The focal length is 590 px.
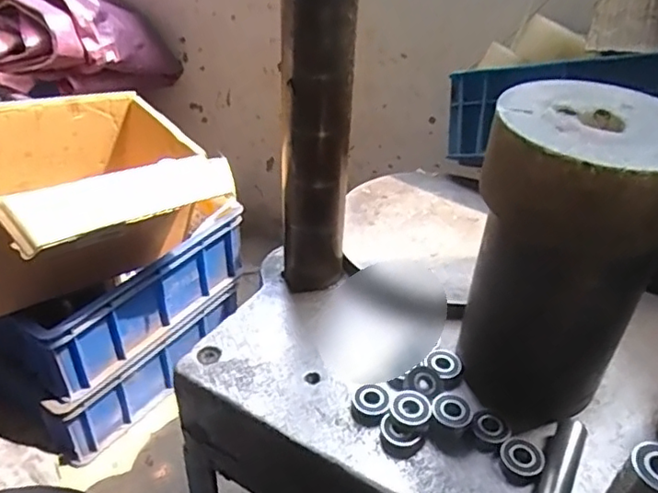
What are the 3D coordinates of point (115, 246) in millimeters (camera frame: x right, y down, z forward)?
(-307, 1, 853)

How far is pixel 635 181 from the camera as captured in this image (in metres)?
0.361

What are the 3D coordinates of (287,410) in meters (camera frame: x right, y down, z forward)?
(-0.036, 0.143, 0.511)

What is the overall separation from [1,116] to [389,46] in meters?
0.661

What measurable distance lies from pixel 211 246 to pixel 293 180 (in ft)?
1.510

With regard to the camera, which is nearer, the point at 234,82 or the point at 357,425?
the point at 357,425

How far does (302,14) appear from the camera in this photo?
0.476 metres

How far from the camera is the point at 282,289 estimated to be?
0.642 meters

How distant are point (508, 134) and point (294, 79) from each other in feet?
0.636

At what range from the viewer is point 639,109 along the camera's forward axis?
0.435 metres

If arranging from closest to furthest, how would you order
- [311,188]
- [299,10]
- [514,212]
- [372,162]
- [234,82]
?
[514,212] → [299,10] → [311,188] → [372,162] → [234,82]

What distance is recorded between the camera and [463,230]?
0.697 m

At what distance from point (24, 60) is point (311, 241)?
0.814 metres

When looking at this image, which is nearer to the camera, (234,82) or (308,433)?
(308,433)

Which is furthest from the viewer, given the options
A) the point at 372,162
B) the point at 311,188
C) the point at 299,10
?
the point at 372,162

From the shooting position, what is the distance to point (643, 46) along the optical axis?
2.168 ft

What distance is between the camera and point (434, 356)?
55.2cm

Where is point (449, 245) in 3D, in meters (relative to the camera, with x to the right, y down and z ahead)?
(0.139, -0.002, 0.675)

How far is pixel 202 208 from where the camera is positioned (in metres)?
1.019

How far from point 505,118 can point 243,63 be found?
1.037 meters

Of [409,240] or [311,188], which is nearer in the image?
[311,188]

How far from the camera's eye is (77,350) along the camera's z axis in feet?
2.757

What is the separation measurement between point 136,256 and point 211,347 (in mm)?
378
